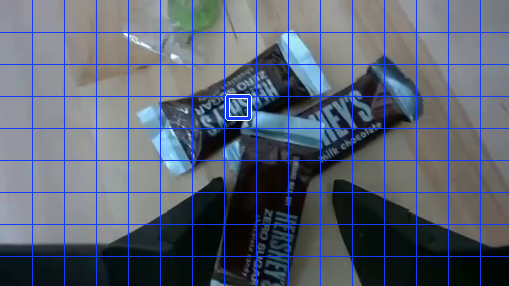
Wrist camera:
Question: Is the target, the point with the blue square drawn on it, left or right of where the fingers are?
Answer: left

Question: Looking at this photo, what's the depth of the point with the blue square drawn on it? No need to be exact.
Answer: 11 cm

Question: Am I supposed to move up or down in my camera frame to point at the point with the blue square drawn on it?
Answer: up

